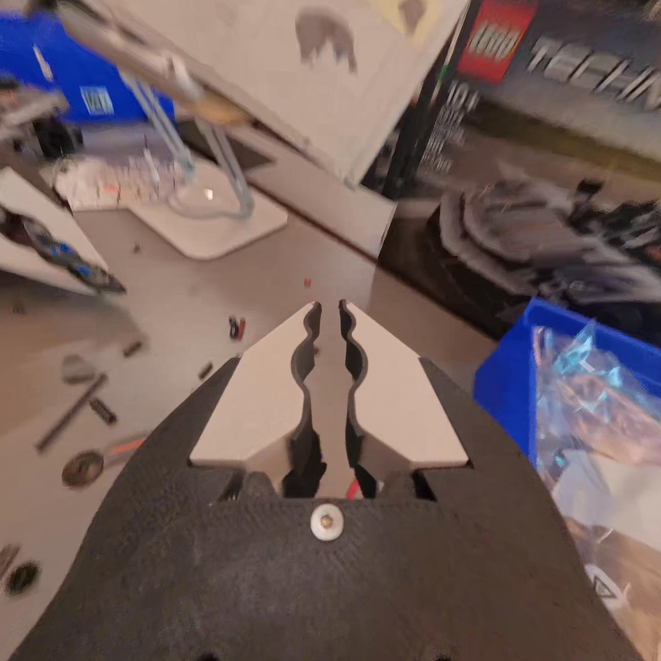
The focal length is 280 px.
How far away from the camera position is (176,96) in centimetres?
24.7

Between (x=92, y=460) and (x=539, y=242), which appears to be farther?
(x=539, y=242)

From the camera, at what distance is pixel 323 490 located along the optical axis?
21.6 cm

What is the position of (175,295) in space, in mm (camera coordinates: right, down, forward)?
(-171, -38, 306)

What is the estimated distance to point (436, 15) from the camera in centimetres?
19.7

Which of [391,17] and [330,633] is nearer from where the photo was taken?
[330,633]

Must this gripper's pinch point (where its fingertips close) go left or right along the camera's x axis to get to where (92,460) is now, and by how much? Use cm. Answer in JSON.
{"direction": "left", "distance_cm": 17.4}

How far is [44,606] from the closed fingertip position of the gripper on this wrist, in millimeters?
237

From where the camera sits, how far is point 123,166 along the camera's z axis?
0.44 metres

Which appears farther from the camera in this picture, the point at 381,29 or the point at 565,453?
the point at 381,29

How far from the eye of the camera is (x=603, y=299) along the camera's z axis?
25.2cm

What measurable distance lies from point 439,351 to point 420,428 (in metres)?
0.27

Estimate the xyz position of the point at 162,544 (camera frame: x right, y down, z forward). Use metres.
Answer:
(-0.028, 0.036, 0.046)

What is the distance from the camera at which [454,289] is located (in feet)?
1.13

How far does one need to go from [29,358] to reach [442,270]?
423 millimetres

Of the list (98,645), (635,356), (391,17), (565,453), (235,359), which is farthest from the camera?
(635,356)

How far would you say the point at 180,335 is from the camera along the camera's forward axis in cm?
27.7

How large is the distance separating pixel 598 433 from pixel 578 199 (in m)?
0.19

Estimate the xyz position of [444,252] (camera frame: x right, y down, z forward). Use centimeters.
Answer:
(13.5, -9.3, 32.8)

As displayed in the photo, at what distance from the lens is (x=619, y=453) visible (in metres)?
0.15

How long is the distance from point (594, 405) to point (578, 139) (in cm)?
19.7

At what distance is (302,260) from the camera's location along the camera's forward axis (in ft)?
1.24

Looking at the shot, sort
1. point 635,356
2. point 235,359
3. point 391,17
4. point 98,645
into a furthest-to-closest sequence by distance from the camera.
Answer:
1. point 635,356
2. point 391,17
3. point 235,359
4. point 98,645

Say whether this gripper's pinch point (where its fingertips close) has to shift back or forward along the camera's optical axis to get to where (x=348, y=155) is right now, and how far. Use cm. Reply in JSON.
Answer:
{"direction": "forward", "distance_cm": 7.4}

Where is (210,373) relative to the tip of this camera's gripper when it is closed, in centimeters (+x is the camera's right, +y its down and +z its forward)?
(-11.2, 5.5, 10.5)

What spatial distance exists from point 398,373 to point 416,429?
0.02m

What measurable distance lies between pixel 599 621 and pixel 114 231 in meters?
0.47
